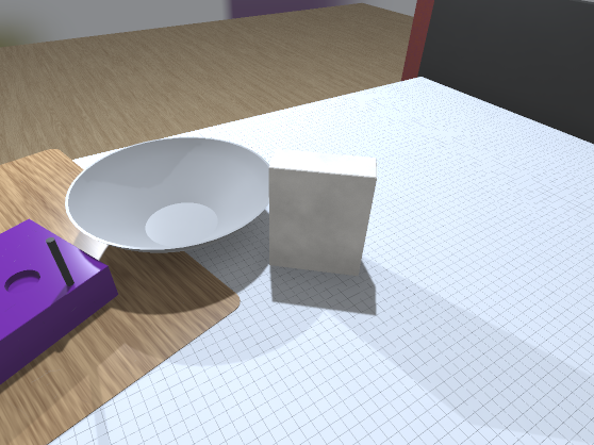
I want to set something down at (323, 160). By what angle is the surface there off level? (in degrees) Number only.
0
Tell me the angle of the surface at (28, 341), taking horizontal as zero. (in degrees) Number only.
90
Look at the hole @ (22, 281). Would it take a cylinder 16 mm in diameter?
yes
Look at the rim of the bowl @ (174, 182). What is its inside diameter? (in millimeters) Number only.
244
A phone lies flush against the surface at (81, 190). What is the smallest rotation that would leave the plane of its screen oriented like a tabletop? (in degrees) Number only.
50
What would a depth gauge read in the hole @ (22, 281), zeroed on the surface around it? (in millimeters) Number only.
8
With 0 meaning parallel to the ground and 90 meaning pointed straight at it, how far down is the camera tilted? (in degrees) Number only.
38
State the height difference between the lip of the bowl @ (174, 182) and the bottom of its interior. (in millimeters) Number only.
63
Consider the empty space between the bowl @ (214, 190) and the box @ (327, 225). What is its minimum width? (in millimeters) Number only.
5
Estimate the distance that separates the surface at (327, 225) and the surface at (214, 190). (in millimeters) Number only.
210
